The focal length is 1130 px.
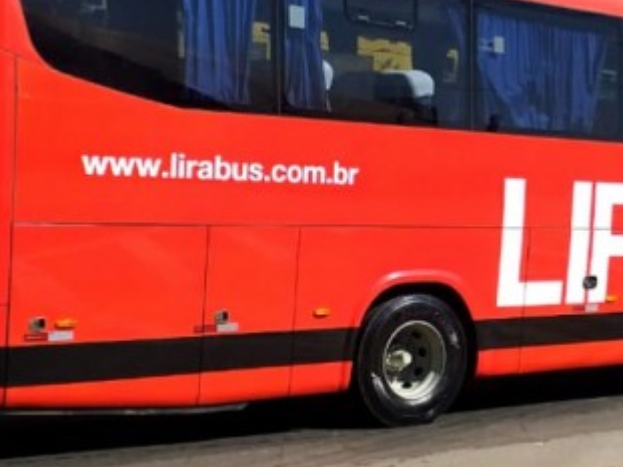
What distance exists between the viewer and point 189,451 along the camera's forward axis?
753 centimetres

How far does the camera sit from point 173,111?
7.00m

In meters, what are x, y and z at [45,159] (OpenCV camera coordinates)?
(-1.50, -0.43, 6.59)

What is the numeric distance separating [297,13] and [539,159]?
239 centimetres

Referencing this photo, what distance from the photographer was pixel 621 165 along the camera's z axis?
9154mm

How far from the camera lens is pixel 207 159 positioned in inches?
281

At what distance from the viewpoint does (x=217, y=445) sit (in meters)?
7.71

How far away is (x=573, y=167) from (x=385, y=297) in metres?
2.01

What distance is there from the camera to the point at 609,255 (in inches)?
362

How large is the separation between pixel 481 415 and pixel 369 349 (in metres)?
1.42

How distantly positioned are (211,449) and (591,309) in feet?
11.1

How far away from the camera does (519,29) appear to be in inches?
337

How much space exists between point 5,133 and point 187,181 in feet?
3.73

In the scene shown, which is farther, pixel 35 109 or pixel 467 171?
pixel 467 171

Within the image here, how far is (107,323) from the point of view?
6.86 m

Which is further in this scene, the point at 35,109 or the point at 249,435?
the point at 249,435

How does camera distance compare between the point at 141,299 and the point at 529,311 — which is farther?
the point at 529,311

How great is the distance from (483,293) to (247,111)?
2.42 meters

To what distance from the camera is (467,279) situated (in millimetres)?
8383

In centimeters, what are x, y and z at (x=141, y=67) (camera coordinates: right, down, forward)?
(-102, -100, 689)

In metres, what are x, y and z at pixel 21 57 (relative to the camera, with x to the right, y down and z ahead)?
(-1.63, -1.00, 6.52)
